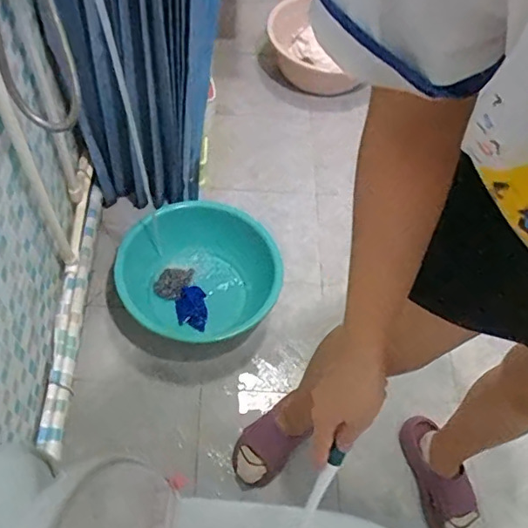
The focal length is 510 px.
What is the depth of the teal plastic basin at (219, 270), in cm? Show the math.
Edges: (112, 272), (284, 272)
Physical size ≈ 43.1 cm
Apparent size = 284 - 112 = 172 px
Distance = focal length × physical size / apparent size = 510 × 43.1 / 172 = 127.8 cm
